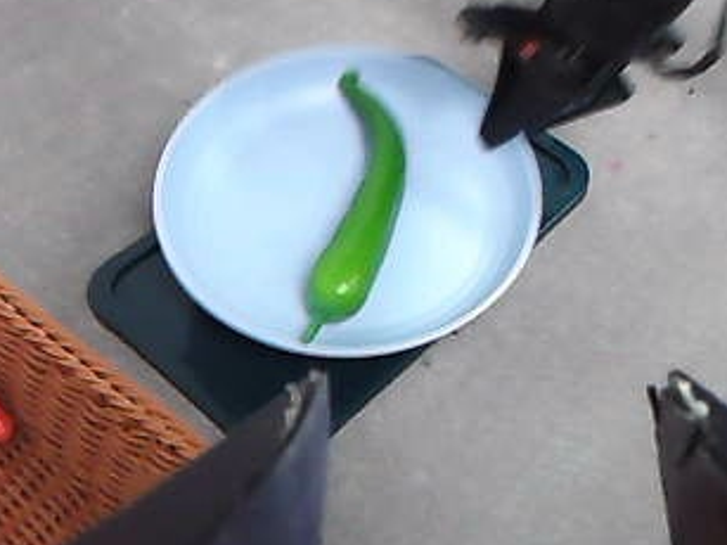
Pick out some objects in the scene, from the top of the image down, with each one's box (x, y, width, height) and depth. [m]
- light blue plate: [154, 47, 388, 311], 0.641 m
- green chili pepper: [301, 69, 104, 275], 0.575 m
- black tray: [88, 135, 502, 294], 0.551 m

